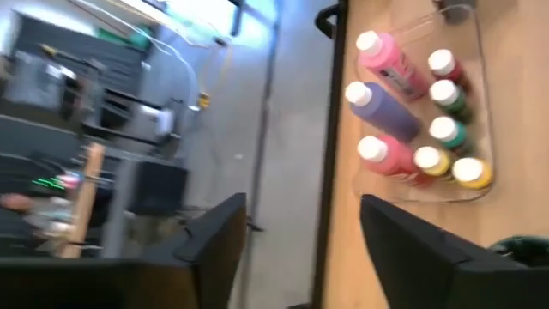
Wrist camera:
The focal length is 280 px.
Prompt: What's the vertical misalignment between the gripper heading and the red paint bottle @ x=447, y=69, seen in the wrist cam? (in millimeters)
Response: 41 mm up.

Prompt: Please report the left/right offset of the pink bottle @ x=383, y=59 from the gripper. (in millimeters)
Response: 133 mm right.

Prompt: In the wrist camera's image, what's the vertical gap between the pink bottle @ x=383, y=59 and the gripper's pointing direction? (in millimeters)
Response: 52 mm up.

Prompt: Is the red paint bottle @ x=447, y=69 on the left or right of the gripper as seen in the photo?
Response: Right.

